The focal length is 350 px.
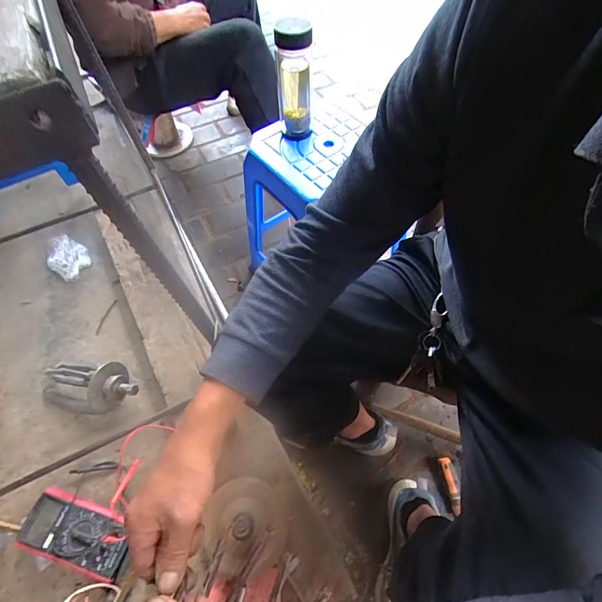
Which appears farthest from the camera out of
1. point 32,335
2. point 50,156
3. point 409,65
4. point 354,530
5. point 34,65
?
point 32,335

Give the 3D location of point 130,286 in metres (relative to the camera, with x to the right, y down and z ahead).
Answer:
(-0.393, -0.033, 0.797)

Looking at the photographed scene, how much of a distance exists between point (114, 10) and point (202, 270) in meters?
0.87

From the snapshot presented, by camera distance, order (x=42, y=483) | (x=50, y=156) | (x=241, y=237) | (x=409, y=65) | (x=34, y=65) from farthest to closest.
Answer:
(x=241, y=237) > (x=42, y=483) > (x=409, y=65) > (x=50, y=156) > (x=34, y=65)

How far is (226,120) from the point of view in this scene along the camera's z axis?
61.83 inches

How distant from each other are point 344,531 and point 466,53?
33.51 inches

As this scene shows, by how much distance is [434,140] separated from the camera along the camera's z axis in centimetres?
25.6

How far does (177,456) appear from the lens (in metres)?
0.31

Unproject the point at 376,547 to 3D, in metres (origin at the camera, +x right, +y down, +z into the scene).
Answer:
(0.161, 0.521, 0.733)

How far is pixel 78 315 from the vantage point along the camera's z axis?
84.9 cm

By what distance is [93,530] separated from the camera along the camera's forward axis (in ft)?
1.93

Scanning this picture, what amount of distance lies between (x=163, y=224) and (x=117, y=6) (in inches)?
28.75

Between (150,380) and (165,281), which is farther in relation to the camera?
(150,380)

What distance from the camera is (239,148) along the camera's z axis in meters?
1.48

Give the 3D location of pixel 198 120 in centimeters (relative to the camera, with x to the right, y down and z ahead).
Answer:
(-46.3, -82.0, 156.6)

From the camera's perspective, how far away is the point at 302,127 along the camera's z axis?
69.0 cm

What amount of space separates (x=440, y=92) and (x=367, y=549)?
0.83 meters

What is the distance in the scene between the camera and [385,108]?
0.914 feet

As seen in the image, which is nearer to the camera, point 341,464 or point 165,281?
point 165,281

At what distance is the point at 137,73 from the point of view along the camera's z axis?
1158 millimetres

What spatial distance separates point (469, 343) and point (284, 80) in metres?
0.55

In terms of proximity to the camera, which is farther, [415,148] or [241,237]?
[241,237]

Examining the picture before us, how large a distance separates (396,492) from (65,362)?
78.7 centimetres
